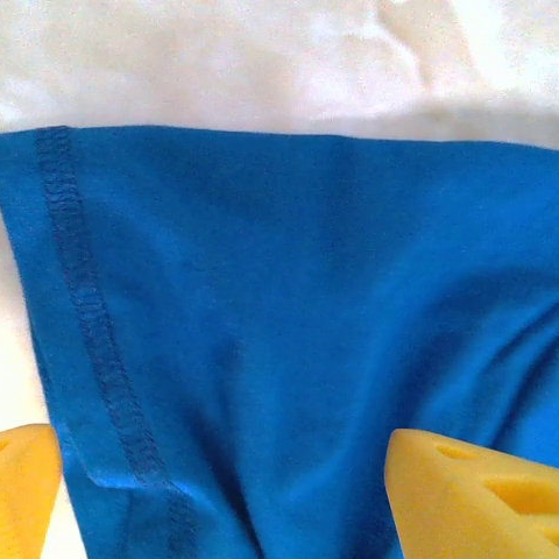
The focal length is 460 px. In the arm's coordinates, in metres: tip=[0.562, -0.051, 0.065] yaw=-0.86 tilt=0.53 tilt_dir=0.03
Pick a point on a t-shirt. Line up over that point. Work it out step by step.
T-shirt: pixel (320, 302)
Going straight down, the gripper lands at: (176, 399)
Gap right in the image ~ 0.043 m
Gap up in the image ~ 0.026 m
Image right, in the arm's axes = (cos(yaw), sin(yaw)) = (cos(-0.86), sin(-0.86)) = (0.652, -0.758)
Image up, in the arm's axes = (-sin(yaw), cos(yaw)) = (0.758, 0.652)
Move = gap right * image right + gap up * image up = 0.043 * (0.652, -0.758) + 0.026 * (0.758, 0.652) = (0.048, -0.016) m
Goal = tip + move = (0.562, -0.051) + (0.048, -0.016) = (0.610, -0.067) m
Distance to move = sqrt(0.048**2 + (-0.016)**2) = 0.051 m
Lined up already (within 0.02 m)? 0.051 >= 0.02, so no
